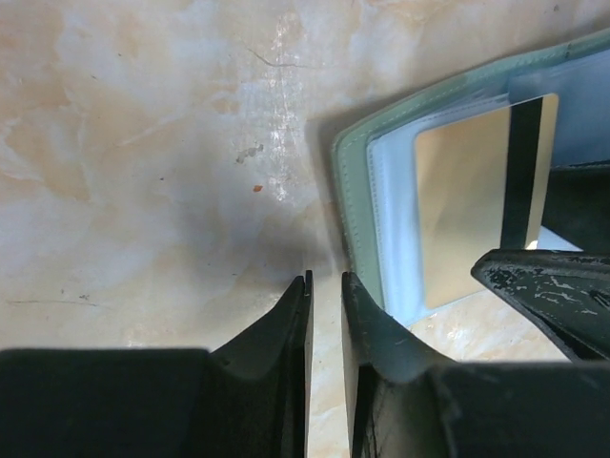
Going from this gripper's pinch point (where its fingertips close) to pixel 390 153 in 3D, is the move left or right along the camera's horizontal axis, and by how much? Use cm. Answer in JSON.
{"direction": "right", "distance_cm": 2.0}

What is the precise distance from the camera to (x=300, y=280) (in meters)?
0.134

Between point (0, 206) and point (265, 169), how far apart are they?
0.067 metres

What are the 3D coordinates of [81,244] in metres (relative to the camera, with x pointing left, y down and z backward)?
(0.060, 0.004, -0.113)

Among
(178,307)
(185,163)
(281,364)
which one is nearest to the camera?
(281,364)

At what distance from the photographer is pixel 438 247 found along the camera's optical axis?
0.161 meters

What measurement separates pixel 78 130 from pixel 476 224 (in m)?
0.137

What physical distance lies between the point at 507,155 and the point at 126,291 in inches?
5.39

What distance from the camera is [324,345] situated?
0.174m

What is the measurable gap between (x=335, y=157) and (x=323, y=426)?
139mm

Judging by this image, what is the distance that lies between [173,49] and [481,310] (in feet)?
0.638

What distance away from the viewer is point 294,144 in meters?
0.126

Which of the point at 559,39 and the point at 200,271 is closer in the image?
the point at 200,271

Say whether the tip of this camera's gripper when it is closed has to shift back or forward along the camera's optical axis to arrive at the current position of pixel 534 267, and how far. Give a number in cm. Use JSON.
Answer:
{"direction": "back", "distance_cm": 2.3}

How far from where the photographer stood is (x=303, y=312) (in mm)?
106

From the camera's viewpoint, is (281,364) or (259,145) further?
(259,145)

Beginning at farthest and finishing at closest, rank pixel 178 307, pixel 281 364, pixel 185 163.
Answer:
pixel 178 307 → pixel 185 163 → pixel 281 364

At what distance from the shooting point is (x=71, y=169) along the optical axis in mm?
104

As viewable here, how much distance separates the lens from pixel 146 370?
3.3 centimetres

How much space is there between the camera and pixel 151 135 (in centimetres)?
10.8

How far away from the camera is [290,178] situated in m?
0.131

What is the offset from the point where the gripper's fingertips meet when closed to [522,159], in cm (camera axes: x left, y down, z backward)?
(-7.4, -4.5, -0.1)

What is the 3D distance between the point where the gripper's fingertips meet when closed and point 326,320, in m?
0.026

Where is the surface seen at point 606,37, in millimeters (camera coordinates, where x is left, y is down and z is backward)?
(-119, -76, -155)

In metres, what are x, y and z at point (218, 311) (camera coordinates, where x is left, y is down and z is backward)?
(0.029, 0.028, -0.142)

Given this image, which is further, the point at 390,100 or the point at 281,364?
the point at 390,100
